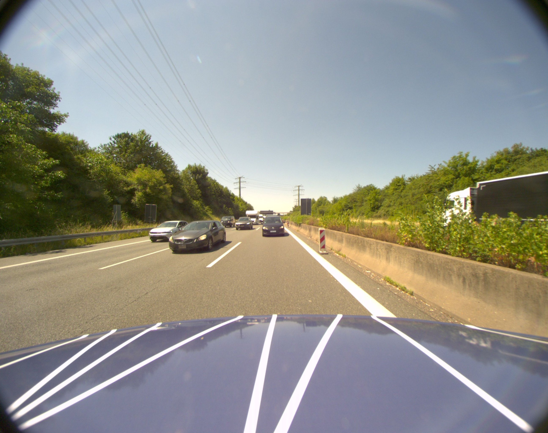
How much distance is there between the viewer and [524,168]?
870 inches

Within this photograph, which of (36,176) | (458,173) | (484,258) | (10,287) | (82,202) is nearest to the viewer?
(484,258)

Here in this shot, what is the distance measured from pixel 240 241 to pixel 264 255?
17.2 feet

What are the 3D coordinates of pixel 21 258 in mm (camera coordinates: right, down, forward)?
(-12322, 1925, 9337)

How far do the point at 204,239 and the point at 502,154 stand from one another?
2006 inches

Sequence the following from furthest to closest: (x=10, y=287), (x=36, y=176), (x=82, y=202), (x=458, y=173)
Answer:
(x=458, y=173)
(x=82, y=202)
(x=36, y=176)
(x=10, y=287)

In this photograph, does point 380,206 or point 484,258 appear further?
point 380,206

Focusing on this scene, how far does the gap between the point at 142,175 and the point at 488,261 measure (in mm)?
31085

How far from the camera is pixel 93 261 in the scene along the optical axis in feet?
26.7

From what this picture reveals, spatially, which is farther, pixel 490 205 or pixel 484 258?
pixel 490 205

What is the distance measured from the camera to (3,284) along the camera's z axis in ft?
17.5

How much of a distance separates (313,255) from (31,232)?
1872cm

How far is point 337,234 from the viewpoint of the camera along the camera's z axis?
832 centimetres

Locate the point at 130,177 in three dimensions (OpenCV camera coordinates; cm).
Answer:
(-2040, -587, 2715)

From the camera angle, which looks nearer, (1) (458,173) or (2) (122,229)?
(2) (122,229)

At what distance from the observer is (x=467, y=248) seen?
9.52ft

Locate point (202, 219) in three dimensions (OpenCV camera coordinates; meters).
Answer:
(-16.19, 0.10, 43.10)

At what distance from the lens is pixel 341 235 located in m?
7.91

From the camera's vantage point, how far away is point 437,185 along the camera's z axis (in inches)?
1301

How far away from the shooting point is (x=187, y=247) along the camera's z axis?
27.6 ft

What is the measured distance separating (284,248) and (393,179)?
46330mm

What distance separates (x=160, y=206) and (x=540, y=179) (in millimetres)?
33830

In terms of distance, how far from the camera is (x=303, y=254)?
26.7ft
